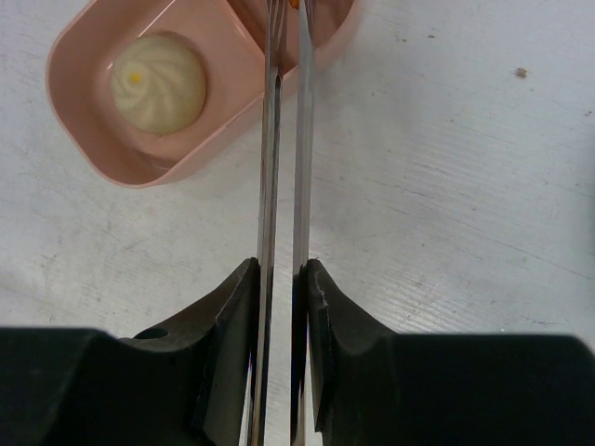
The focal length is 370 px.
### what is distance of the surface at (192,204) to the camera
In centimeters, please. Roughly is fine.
The depth is 25 centimeters.

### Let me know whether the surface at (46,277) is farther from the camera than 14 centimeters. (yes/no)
yes

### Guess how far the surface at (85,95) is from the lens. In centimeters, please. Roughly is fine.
It's roughly 23 centimeters from the lens.

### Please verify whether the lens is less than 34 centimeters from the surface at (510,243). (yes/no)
yes

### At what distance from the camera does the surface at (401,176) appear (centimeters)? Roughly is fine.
Its depth is about 23 centimeters.

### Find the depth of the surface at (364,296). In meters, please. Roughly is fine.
0.25 meters from the camera.

